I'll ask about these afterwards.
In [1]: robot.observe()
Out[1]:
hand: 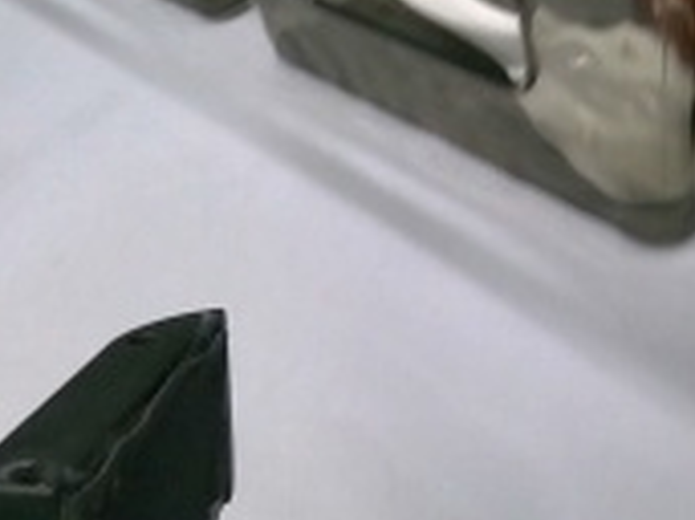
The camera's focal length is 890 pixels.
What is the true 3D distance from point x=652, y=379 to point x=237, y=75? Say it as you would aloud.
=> Seventeen centimetres.
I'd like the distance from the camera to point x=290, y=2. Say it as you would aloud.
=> Twenty-five centimetres.
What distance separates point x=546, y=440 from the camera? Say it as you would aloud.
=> Seventeen centimetres.
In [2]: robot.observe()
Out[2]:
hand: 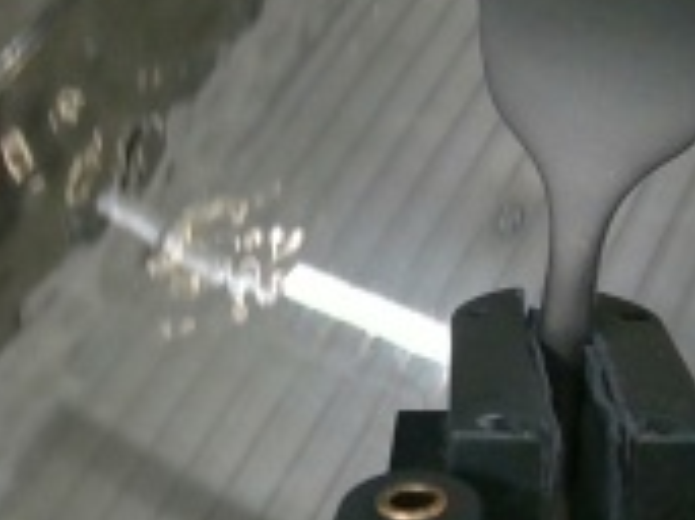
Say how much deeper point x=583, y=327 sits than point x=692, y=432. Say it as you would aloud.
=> Two centimetres.
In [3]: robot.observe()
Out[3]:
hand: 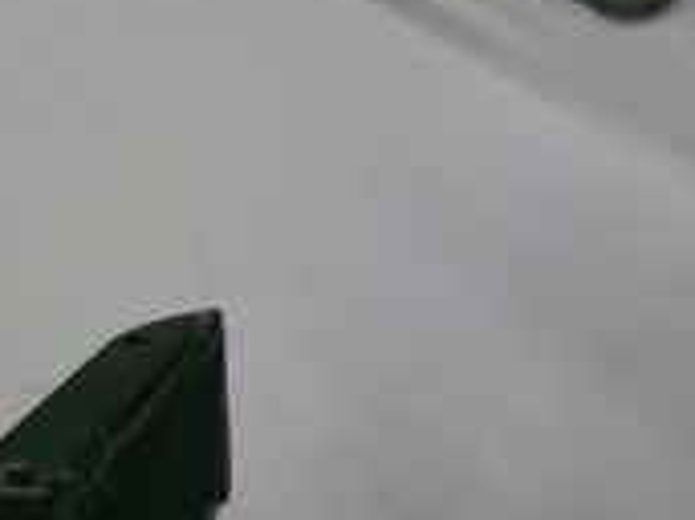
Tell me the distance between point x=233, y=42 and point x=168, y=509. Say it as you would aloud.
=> Eighteen centimetres.
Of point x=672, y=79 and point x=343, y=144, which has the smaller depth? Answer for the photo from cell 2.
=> Point x=672, y=79.
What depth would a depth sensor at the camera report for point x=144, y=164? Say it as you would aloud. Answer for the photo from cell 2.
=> Twenty-three centimetres.
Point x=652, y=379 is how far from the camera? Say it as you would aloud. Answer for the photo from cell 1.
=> Seventeen centimetres.
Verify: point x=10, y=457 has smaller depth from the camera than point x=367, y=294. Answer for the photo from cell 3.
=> Yep.
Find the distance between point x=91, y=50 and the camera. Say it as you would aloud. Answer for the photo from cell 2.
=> Twenty-one centimetres.
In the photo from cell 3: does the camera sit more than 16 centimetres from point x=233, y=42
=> Yep.
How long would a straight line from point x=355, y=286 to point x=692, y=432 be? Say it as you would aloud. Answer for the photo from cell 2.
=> Fifteen centimetres.
